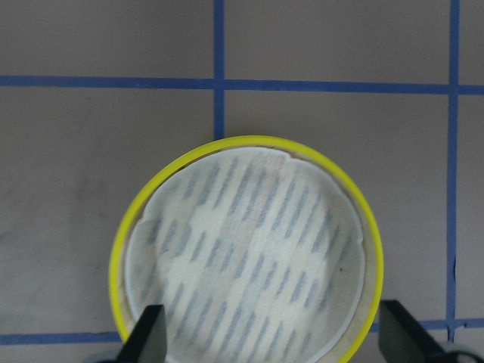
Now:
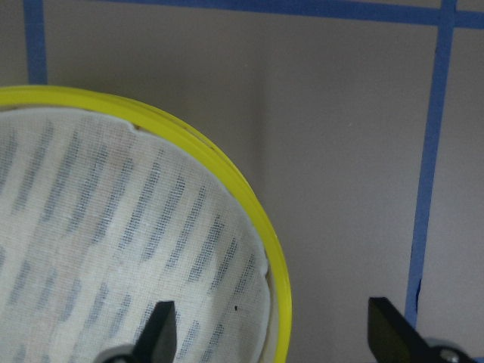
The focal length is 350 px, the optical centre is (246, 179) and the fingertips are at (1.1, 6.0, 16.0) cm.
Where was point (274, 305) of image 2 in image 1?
[368, 263]
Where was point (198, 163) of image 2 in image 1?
[322, 175]
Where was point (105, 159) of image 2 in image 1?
[266, 176]
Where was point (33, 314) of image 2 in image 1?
[221, 273]
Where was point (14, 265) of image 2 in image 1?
[212, 242]
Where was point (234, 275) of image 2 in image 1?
[339, 247]
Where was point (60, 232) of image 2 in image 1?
[239, 221]
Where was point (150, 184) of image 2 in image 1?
[291, 190]
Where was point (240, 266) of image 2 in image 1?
[343, 241]
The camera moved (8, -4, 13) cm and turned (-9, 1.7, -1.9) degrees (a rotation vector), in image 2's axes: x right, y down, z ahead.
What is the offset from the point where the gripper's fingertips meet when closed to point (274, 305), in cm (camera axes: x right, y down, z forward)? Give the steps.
In image 1: (368, 263)
Lens distortion: small
Without the rotation = (368, 263) rotated by (9, -1.7, 1.9) degrees = (352, 210)
Disparity in y = 210 - 305 = -95 px
Pixels from centre = 210 - 179 = 31 px
Depth = (focal length · move down - pixels from centre · move ahead) / disparity = (350 · (-4) - 31 · 13) / (-95) = (-1400 - 403) / (-95) = -1803 / (-95) = 19.0 cm
Right of the camera = (x - centre x) · depth / focal length = (274 - 246) · 19.0 / 350 = 1.5 cm
Down from the camera = (y - centre y) · depth / focal length = (305 - 179) · 19.0 / 350 = 6.8 cm
From the fingertips = (right, down, depth) - fingertips = (1.5, 6.8, 19.0) - (1.1, 6.0, 16.0) = (0.4, 0.8, 3.0) cm
Is that point where the fingertips would close? no
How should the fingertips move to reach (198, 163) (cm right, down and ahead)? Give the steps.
In image 1: (322, 175)
Lens distortion: small
Without the rotation = (322, 175) rotated by (9, -1.7, 1.9) degrees = (313, 122)
Disparity in x = 313 - 198 = 115 px
Pixels from centre = 313 - 246 = 67 px
Depth = (focal length · move right - pixels from centre · move ahead) / disparity = (350 · 8 - 67 · 13) / 115 = (2800 - 871) / 115 = 1929 / 115 = 16.8 cm
Right of the camera = (x - centre x) · depth / focal length = (198 - 246) · 16.8 / 350 = -2.3 cm
Down from the camera = (y - centre y) · depth / focal length = (163 - 179) · 16.8 / 350 = -0.8 cm
From the fingertips = (right, down, depth) - fingertips = (-2.3, -0.8, 16.8) - (1.1, 6.0, 16.0) = (-3.4, -6.8, 0.8) cm
Is that point where the fingertips would close? no
